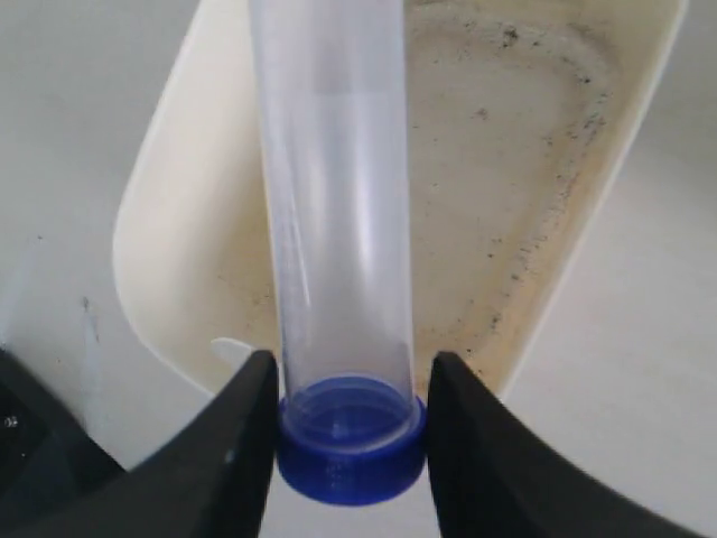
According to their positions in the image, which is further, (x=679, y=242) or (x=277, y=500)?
(x=277, y=500)

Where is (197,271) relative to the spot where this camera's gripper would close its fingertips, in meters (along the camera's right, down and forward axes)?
(-0.080, -0.019, 0.159)

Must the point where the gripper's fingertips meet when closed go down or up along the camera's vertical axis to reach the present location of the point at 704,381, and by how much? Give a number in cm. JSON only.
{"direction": "down", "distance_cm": 3.8}

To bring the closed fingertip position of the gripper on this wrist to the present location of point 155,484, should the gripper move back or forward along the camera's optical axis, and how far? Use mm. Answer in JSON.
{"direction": "back", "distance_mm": 51}

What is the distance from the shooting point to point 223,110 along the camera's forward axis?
0.27 metres

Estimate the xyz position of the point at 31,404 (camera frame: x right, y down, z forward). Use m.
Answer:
(-0.241, 0.117, 0.413)

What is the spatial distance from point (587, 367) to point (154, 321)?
0.751 feet

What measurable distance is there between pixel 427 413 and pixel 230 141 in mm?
204

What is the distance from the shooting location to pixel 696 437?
0.934ft

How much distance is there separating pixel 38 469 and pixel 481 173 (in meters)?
0.37

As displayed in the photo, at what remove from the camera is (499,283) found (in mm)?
321

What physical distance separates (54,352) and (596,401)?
0.40 metres

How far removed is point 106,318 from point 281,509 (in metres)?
0.20

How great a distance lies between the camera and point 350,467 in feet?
0.33

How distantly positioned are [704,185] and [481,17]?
0.16m

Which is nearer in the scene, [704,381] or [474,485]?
[474,485]

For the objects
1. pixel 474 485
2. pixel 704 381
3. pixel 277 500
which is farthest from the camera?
pixel 277 500

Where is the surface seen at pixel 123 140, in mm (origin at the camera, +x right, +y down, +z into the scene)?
(-183, -83, 437)

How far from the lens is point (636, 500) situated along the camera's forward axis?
0.955 ft

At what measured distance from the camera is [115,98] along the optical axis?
444mm

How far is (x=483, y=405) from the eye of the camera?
0.09 metres

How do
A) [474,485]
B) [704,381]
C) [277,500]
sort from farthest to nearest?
[277,500] > [704,381] > [474,485]

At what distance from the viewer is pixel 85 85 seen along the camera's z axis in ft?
1.50

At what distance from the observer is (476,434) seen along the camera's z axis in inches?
3.35

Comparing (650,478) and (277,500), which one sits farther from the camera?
(277,500)

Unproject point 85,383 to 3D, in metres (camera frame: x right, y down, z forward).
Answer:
(-0.209, 0.106, 0.429)

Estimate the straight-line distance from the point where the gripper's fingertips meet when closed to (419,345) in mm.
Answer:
219
